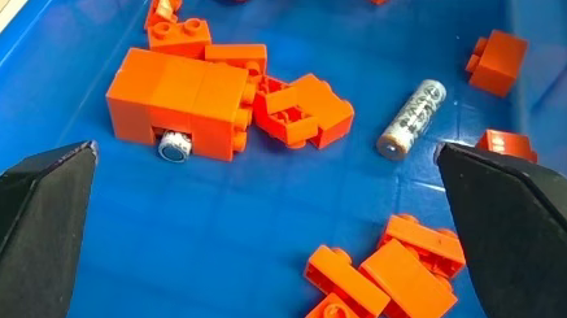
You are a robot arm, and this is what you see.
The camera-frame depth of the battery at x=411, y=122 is 0.222 m.
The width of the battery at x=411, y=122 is 0.014 m.
